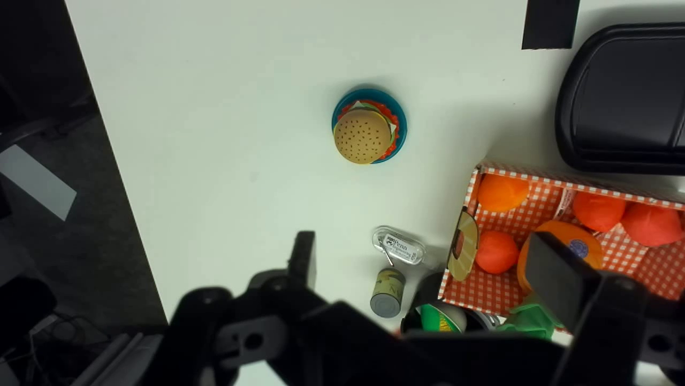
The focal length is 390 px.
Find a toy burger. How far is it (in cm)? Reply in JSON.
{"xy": [370, 121], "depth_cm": 45.0}
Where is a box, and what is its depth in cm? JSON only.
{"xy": [488, 292], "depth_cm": 48.8}
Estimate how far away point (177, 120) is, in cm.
58.5
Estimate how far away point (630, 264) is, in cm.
49.7
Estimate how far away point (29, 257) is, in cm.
214.6
